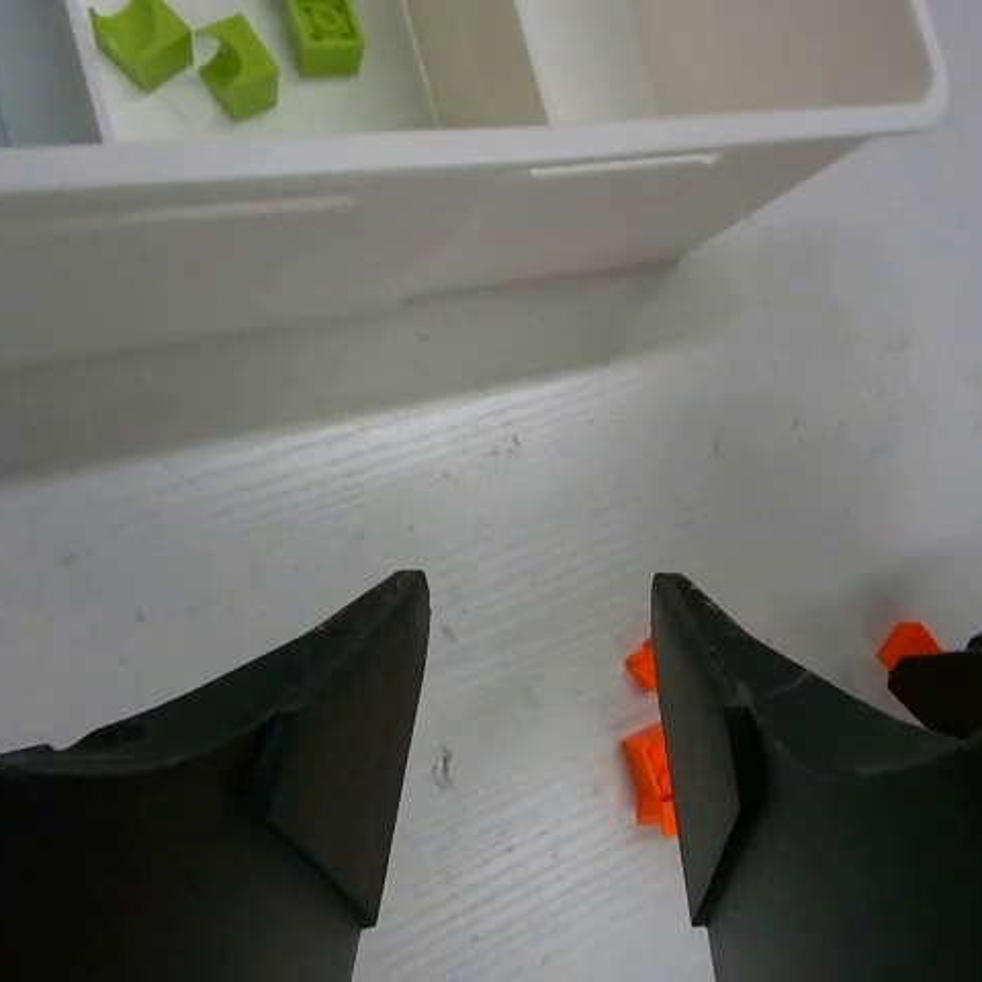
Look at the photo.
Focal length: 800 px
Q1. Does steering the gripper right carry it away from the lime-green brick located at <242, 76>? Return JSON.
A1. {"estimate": true}

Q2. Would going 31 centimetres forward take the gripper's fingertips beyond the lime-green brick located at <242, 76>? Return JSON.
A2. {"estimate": true}

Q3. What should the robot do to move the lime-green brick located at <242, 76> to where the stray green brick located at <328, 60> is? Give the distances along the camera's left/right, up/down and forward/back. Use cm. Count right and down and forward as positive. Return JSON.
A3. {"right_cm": 1.6, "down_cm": -1.3, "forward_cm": 1.6}

